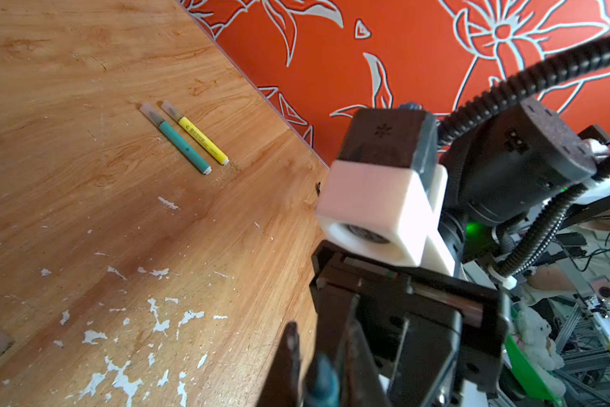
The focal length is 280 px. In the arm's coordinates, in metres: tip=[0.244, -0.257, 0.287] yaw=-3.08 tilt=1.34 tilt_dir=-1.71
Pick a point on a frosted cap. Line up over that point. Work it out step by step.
Frosted cap: pixel (147, 110)
Going straight down, the gripper lands at: (314, 339)
Error right in the picture ≈ -0.120 m
Error up in the picture ≈ 0.346 m
Picture right, in the arm's axes = (cos(yaw), sin(yaw)) = (cos(-3.08), sin(-3.08)) = (-0.998, -0.062)
Picture up, in the arm's axes = (-sin(yaw), cos(yaw)) = (0.062, -0.998)
Move = error right × picture right + error up × picture up = -0.120 × (-0.998, -0.062) + 0.346 × (0.062, -0.998) = (0.141, -0.338) m
Goal = tip + move = (0.244, -0.257) + (0.141, -0.338) = (0.385, -0.595) m
Length of the move = √(0.141² + (-0.338)²) = 0.366 m
Lined up before moving (within 0.02 m)? 0.366 ≥ 0.02, so no
